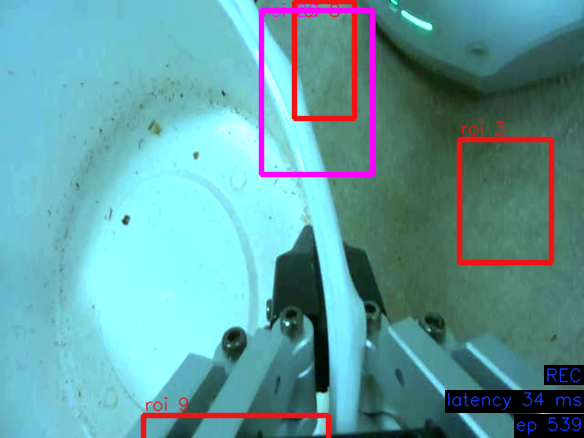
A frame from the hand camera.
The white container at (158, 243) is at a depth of 194 mm.
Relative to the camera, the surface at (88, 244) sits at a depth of 201 mm.
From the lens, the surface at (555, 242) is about 552 mm away.
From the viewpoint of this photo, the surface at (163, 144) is 193 mm away.
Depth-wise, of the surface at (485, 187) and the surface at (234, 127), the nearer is the surface at (234, 127).
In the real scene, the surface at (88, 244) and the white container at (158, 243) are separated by 52 mm, point to point.
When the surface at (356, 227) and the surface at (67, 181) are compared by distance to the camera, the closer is the surface at (67, 181).
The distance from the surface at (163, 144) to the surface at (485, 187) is 623 mm.
